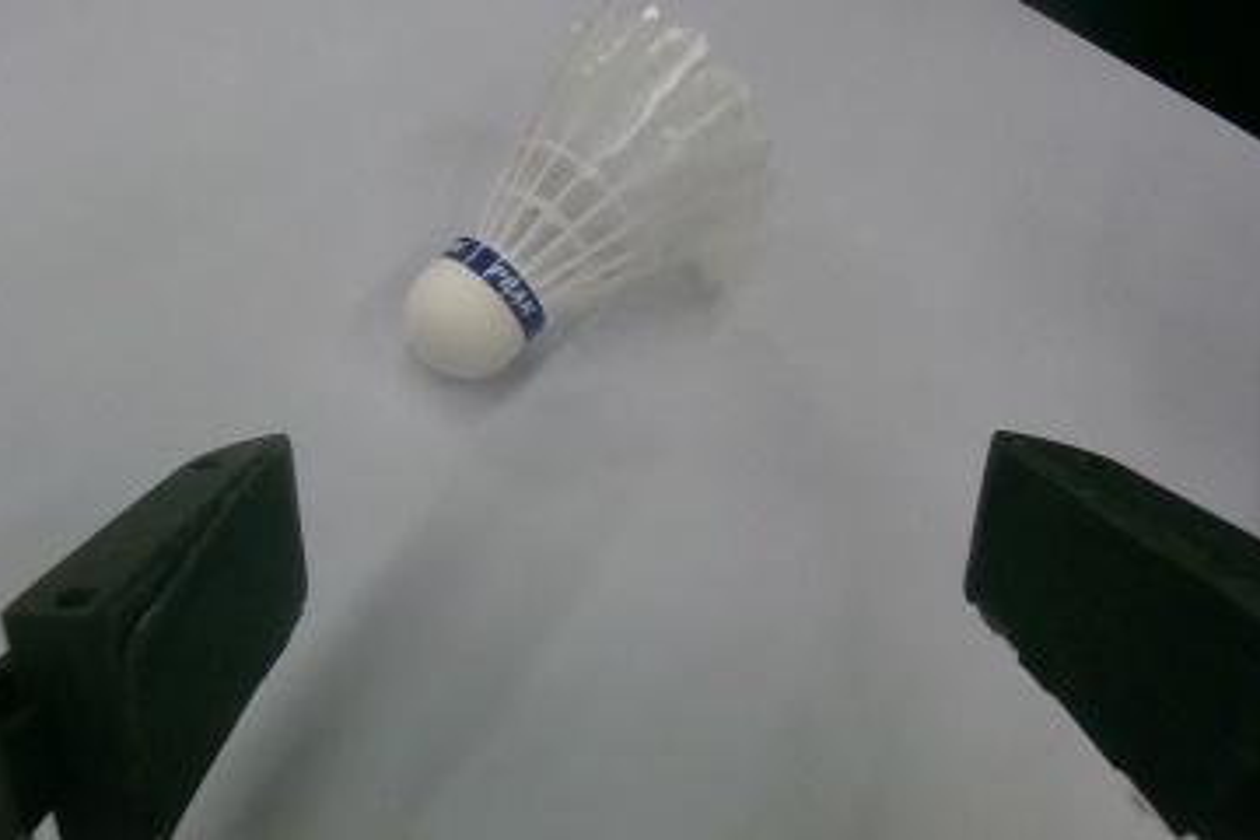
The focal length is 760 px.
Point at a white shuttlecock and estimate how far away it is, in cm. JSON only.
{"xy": [635, 169], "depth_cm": 15.2}
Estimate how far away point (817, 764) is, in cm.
14.4
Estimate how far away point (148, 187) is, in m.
0.171
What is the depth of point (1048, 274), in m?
0.239
